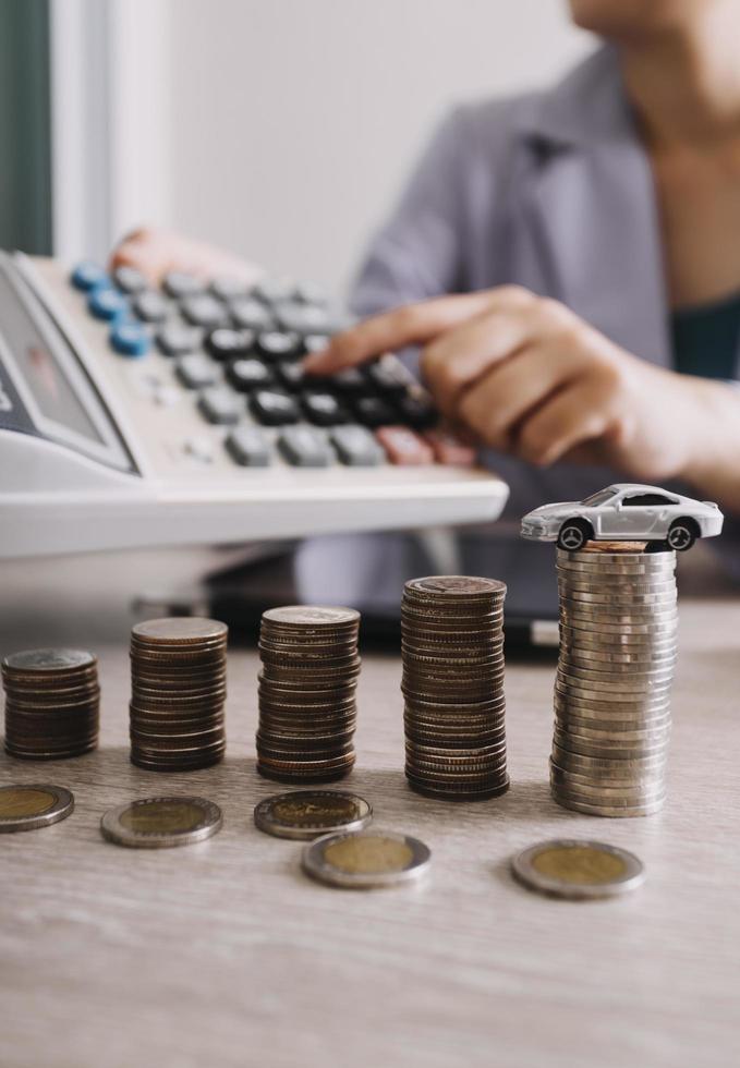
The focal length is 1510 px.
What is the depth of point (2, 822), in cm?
30.6
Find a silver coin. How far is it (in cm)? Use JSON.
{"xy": [578, 869], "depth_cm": 29.2}
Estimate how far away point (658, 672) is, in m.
0.315
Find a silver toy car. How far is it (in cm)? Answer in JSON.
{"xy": [626, 518], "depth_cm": 31.4}
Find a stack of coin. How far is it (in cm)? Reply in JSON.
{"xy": [614, 679], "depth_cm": 31.4}
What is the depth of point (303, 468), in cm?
44.0
